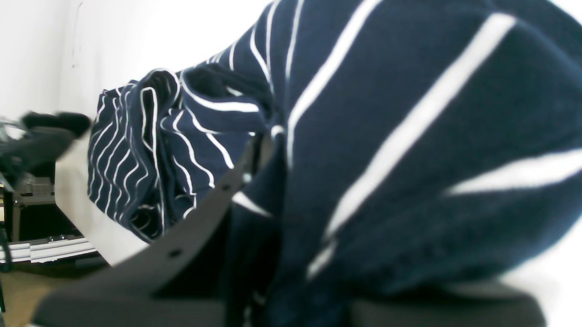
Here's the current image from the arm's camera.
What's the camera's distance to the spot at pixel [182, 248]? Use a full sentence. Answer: From where the picture was taken, the spot at pixel [182, 248] is about 5.6 centimeters away.
